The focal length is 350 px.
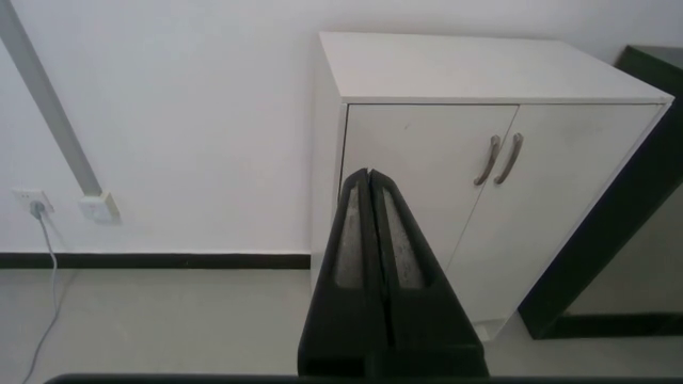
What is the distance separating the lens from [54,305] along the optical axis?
80.2cm

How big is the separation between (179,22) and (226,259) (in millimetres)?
549

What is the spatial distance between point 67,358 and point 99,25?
0.674 m

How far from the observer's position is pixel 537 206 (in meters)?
0.526

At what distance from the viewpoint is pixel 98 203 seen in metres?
0.718

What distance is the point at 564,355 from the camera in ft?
2.725

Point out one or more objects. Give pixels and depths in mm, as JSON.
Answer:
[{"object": "handles", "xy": [492, 159], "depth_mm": 433}]

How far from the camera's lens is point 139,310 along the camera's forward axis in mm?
809

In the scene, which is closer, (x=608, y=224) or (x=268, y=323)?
(x=608, y=224)

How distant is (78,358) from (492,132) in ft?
2.975

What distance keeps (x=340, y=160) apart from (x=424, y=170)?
11.1cm

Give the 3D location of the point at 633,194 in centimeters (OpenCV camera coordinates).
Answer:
(50.7, 0.0, 59.4)

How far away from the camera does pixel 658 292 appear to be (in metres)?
0.761

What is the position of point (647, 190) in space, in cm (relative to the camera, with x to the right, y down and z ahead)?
(51.1, -0.7, 57.2)

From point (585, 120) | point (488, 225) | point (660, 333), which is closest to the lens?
point (585, 120)

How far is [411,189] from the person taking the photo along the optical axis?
0.447 meters

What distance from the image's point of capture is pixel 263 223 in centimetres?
81.9

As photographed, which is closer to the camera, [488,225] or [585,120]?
[585,120]
